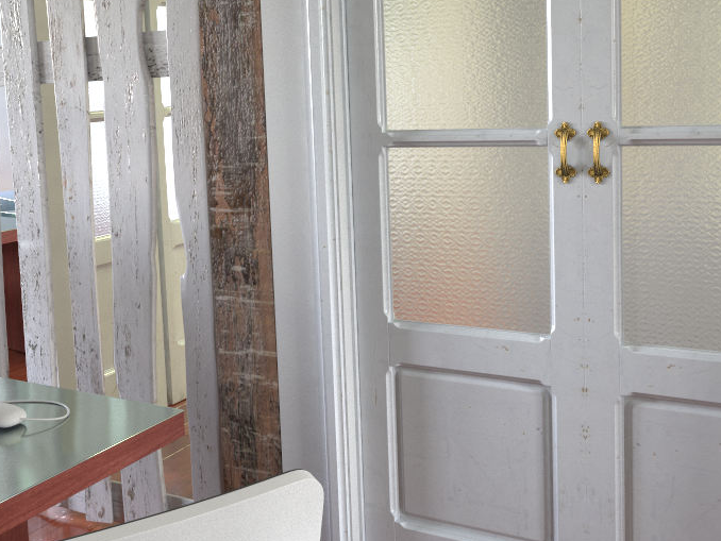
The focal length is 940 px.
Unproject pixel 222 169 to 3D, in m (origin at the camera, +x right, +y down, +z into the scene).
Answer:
(-0.33, -0.24, 2.25)

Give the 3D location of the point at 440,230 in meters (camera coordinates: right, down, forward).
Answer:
(0.17, -0.09, 2.08)

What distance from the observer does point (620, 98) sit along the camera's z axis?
1850mm

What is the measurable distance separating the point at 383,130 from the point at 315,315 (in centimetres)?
45

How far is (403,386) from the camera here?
219 centimetres

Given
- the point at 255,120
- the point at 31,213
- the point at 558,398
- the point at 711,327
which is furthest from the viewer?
the point at 31,213

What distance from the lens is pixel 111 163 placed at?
247 centimetres

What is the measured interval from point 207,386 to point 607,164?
1166mm

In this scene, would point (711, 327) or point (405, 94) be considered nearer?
point (711, 327)

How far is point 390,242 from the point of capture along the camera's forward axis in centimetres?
214

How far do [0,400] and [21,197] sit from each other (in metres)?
1.22

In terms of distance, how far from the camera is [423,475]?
7.26 ft

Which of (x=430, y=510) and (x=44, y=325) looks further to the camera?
(x=44, y=325)

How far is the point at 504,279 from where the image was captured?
2034 mm

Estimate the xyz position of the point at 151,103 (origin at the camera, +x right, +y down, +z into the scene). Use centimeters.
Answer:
(-54, -43, 237)

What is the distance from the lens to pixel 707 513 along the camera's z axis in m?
1.93

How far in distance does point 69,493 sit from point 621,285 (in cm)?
114

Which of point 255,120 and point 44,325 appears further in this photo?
point 44,325

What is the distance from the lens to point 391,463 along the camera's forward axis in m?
2.24

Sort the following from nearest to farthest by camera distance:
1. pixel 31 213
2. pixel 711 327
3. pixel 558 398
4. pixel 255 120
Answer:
pixel 711 327 → pixel 558 398 → pixel 255 120 → pixel 31 213

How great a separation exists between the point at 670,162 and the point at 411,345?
0.69 m

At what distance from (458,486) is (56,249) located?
1.58 m

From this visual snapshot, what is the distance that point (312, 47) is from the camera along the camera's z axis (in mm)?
2046
